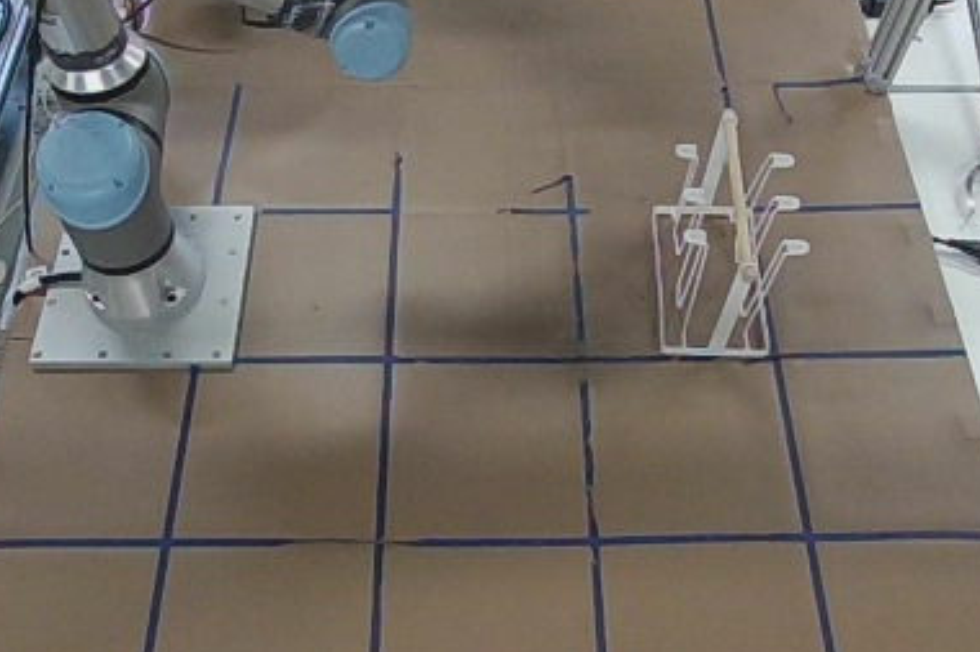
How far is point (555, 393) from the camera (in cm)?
115.5
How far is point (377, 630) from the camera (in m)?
1.013
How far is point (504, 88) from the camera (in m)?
1.407
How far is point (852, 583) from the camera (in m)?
1.030
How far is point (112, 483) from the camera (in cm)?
110.0
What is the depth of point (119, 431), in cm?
113.4
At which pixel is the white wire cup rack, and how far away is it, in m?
(707, 300), 1.202 m
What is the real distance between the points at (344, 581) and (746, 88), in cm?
93.1
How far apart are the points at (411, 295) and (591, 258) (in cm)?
24.3
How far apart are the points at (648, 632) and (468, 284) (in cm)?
49.9
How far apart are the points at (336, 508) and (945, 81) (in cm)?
118.9
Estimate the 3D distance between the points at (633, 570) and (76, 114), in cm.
79.4
